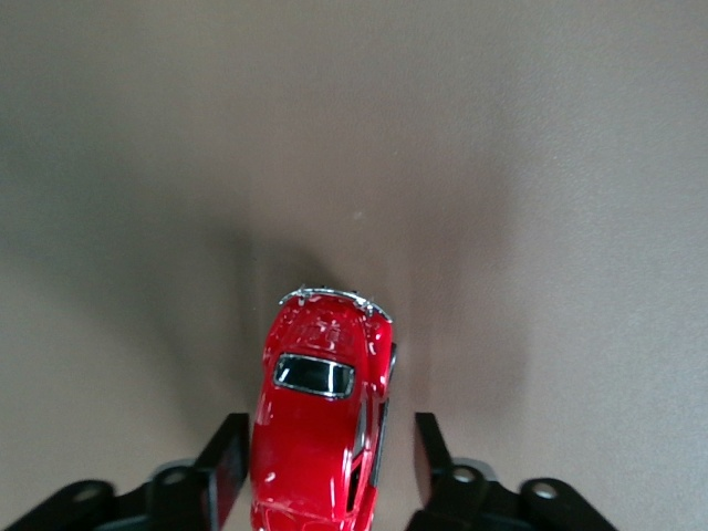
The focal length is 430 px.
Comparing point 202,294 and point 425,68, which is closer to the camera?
point 425,68

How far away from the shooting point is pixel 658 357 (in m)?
0.133

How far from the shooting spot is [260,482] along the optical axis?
0.417 feet

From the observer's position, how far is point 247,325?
0.162 m

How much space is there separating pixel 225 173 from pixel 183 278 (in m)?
0.044

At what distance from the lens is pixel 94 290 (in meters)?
0.174

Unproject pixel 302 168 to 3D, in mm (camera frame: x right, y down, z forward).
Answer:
(-19, -34, 145)

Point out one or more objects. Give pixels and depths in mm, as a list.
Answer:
- toy (322, 409): 125 mm

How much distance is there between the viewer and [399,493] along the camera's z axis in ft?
0.533

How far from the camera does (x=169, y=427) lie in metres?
0.180

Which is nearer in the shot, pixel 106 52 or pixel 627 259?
pixel 627 259

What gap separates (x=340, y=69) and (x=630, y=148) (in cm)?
9.0

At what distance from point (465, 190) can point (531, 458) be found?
9.5 cm

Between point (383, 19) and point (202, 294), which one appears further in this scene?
point (202, 294)

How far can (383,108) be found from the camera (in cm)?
13.5

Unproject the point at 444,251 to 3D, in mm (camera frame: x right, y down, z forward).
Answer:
(28, -6, 140)

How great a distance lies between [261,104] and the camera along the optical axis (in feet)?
0.470

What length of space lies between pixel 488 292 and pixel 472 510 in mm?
66
